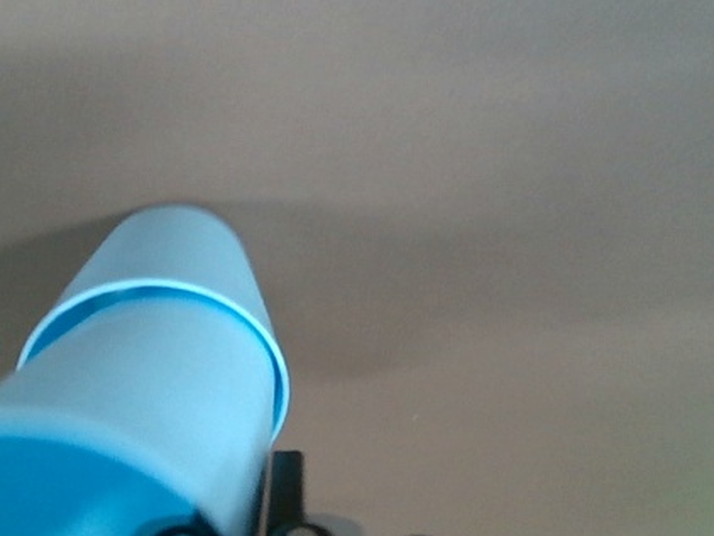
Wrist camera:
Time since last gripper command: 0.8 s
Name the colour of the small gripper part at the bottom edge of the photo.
The gripper part at the bottom edge is black.
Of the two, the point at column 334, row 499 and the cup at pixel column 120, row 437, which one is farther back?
The point at column 334, row 499.
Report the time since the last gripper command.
The time since the last gripper command is 0.8 s.
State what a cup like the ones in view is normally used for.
A cup is normally used for holding drinks.
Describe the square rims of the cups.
The rims are round, not square.
